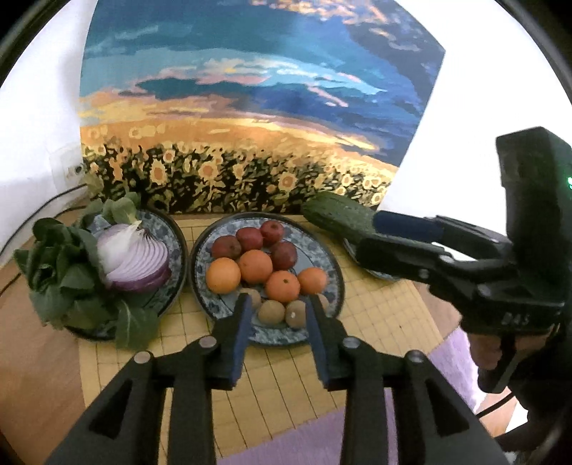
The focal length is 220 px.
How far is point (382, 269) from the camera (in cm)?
10.2
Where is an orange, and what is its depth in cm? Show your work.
Pixel: (223, 273)
Edge pixels: (223, 257), (223, 293)
Span in pixels = 293 − 257 = 36 px
Real span ≈ 3.4 cm
Distance from the camera = focal length × real span / span in pixels = 220 × 3.4 / 36 = 20.8 cm
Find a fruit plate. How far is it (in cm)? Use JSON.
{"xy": [312, 252], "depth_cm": 28.3}
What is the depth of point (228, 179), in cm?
26.7
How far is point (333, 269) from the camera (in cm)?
26.6
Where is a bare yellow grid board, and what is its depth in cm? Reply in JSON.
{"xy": [279, 393], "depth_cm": 16.6}
